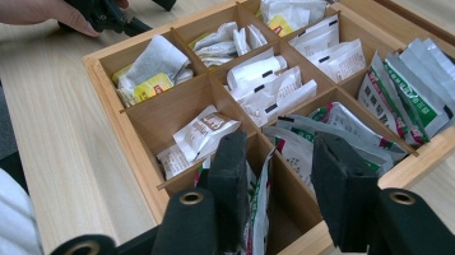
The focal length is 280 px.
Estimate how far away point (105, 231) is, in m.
0.22
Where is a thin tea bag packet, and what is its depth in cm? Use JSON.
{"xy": [196, 138], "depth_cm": 20.7}
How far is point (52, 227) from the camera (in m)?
0.23
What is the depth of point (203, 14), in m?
0.26
